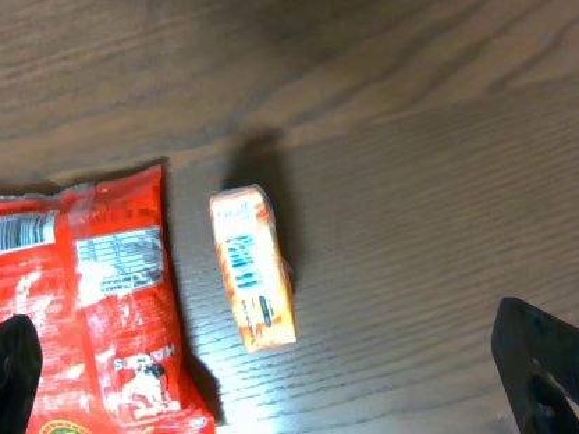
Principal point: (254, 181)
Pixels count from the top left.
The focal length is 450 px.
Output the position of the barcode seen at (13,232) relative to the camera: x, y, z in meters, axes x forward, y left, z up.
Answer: (0.237, 0.127, -0.027)
